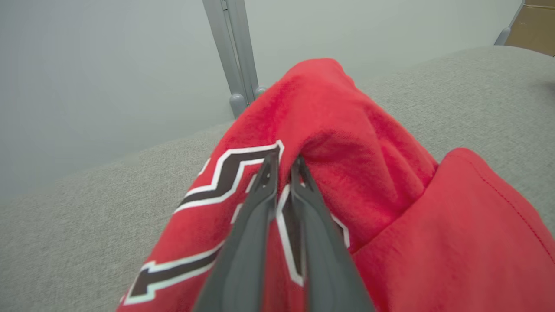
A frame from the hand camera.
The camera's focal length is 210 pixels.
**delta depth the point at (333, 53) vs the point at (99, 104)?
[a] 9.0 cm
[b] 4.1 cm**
a

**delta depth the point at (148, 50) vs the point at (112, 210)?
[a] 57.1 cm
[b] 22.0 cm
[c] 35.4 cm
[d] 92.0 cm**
b

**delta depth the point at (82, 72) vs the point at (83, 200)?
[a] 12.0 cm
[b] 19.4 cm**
b

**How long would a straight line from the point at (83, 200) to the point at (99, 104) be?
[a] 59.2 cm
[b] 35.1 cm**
b

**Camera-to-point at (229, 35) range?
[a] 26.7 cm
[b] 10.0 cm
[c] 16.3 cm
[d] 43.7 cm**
d

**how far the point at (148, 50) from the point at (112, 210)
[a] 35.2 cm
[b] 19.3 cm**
a

